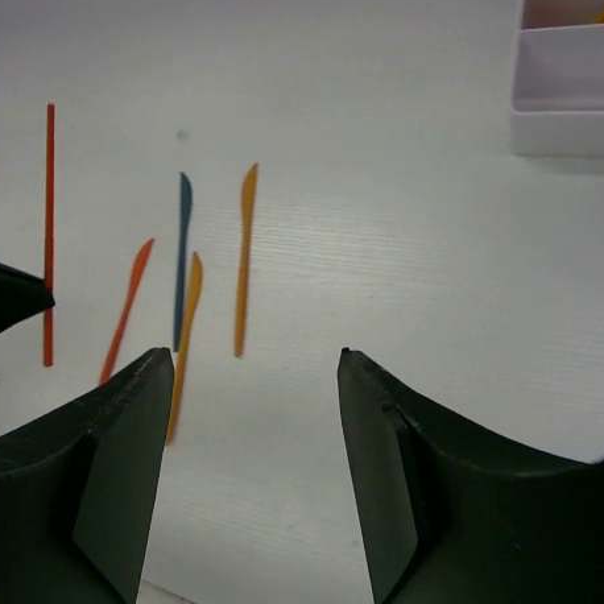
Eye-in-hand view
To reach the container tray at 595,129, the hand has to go right.
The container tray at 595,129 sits 345 mm from the camera.
